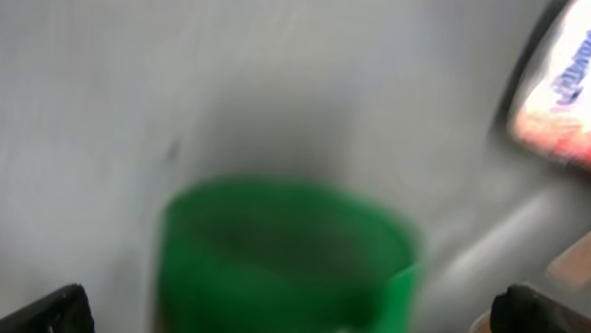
- Is the spot at pixel x=405, y=135 farther from the camera than the spot at pixel x=20, y=149, or is it the other way around?
- The spot at pixel x=405, y=135
- Figure out whether the spot at pixel x=92, y=4 or the spot at pixel x=377, y=173 is nearer the camera.
- The spot at pixel x=92, y=4
- How far is the spot at pixel x=22, y=196 from me, looking through this camera? Report lengths in inches. Roughly is fine.
- 5 inches
- depth of the spot at pixel x=209, y=165
Report lengths in inches. Roughly is fine.
- 5 inches
- how far is the spot at pixel x=209, y=165 from the spot at pixel x=92, y=4 in real life
Report lengths in inches. Roughly is fine.
- 2 inches
- Determine the distance from the spot at pixel x=405, y=135 to the spot at pixel x=42, y=21. Report lengths in inches. Roughly is fine.
- 5 inches
